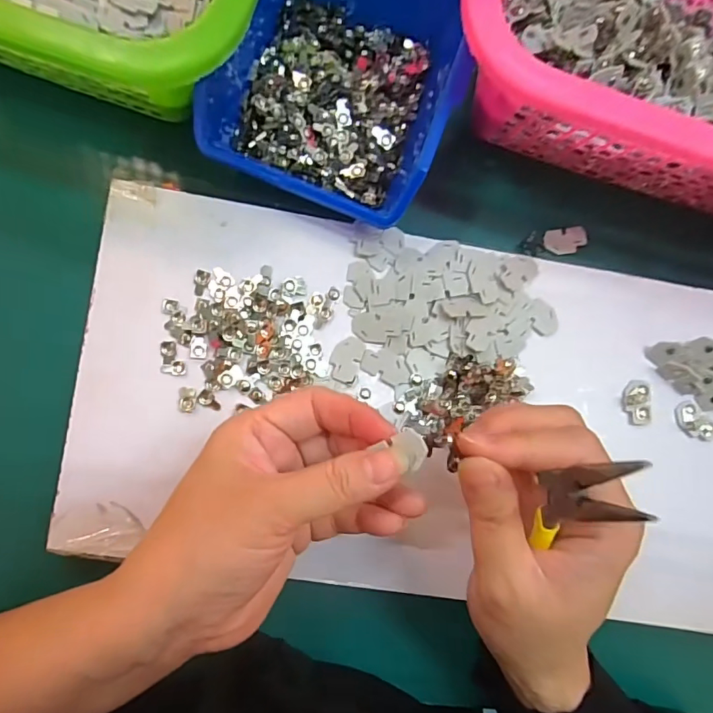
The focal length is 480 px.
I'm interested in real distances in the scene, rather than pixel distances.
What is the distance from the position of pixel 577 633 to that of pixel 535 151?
0.273 metres

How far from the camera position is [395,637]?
0.893 feet

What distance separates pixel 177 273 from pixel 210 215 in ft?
0.125

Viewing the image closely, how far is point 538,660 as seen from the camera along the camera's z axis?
19.7 centimetres

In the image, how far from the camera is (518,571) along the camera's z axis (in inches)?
7.25

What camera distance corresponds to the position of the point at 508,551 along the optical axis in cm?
18.5

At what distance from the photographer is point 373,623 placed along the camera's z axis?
275 millimetres

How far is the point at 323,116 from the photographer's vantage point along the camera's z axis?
0.304 m

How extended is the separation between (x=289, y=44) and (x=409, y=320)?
17.5 centimetres

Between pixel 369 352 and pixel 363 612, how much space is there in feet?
0.524

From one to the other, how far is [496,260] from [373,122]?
0.109 metres

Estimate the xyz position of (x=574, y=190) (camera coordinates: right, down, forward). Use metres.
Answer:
(0.148, -0.110, 0.371)

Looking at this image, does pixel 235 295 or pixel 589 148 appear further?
pixel 589 148

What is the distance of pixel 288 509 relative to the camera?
169 mm

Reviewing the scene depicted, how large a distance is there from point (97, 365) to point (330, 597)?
0.194m

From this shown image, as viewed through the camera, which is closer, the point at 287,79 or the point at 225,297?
the point at 225,297

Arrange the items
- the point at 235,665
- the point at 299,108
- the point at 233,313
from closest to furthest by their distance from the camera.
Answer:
the point at 235,665, the point at 233,313, the point at 299,108

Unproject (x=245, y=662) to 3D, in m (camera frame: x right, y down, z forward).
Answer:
(-0.056, 0.153, 0.214)

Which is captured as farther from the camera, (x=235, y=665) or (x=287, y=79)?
(x=287, y=79)

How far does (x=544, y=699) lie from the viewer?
0.674 ft

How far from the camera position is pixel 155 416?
0.818 feet

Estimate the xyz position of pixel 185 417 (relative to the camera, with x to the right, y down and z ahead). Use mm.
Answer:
(-95, 35, 253)

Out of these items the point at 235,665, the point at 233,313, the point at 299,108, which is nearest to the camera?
the point at 235,665
